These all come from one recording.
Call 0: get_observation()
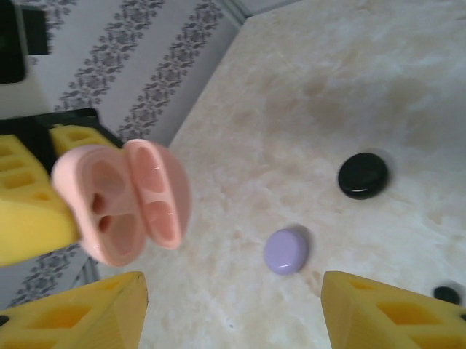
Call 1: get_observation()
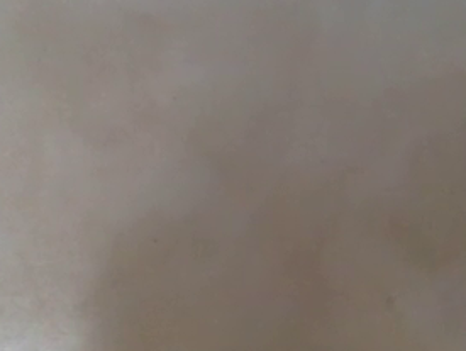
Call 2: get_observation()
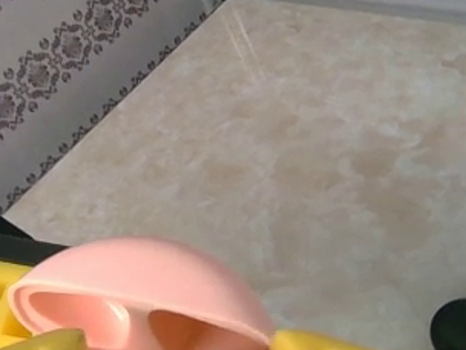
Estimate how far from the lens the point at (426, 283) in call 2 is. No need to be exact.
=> The camera is 460 mm from the point at (426, 283) in call 2.
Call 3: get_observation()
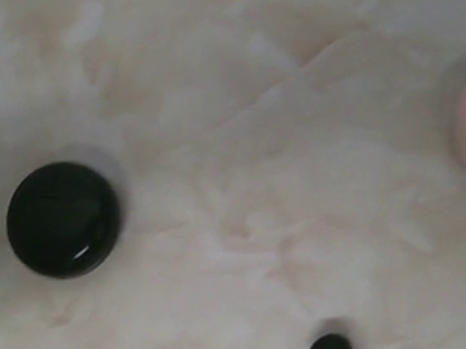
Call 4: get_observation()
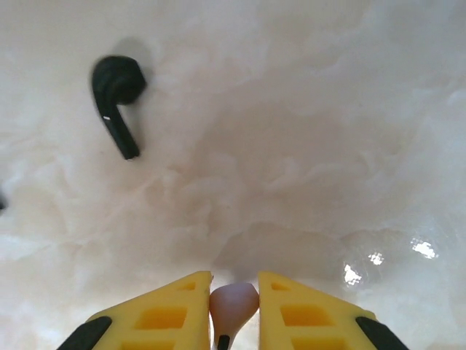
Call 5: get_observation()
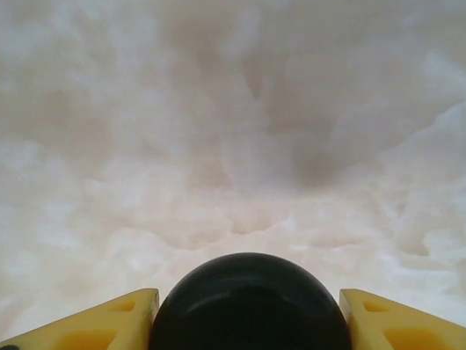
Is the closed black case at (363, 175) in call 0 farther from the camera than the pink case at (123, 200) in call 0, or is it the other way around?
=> The closed black case is more distant.
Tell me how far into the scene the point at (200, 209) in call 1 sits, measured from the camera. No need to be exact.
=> 83 mm from the camera.
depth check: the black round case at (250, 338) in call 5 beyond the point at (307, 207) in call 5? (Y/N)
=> N
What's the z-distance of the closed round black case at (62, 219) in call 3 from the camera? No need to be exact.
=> Around 247 mm.
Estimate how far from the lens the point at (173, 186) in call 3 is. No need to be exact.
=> I'd estimate 260 mm.
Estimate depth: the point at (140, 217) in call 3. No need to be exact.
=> I'd estimate 260 mm.
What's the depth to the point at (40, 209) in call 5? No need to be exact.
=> That's 192 mm.
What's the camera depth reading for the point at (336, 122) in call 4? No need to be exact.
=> I'd estimate 90 mm.
